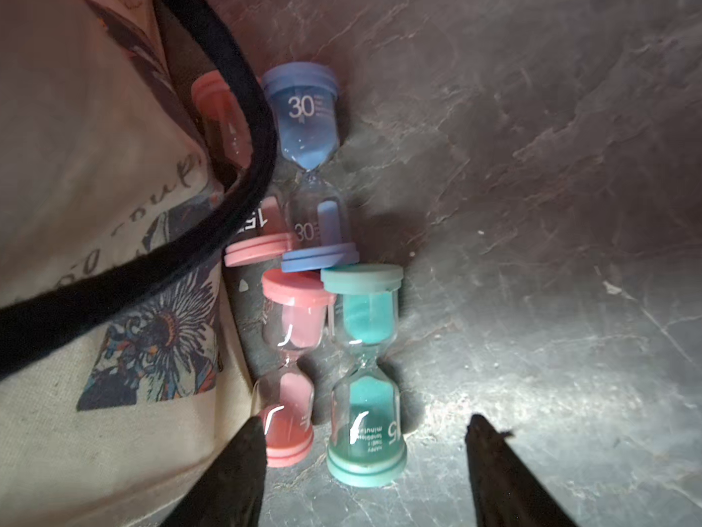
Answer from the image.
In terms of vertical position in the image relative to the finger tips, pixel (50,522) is further down.
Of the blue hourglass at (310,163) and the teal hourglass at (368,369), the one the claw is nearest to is the teal hourglass.
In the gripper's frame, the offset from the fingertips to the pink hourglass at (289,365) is 46 millimetres to the left, 64 millimetres down and 93 millimetres forward.
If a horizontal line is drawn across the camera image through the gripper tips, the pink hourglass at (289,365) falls above it.
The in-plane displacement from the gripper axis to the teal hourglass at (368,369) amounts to 2 millimetres to the right and 48 millimetres down.
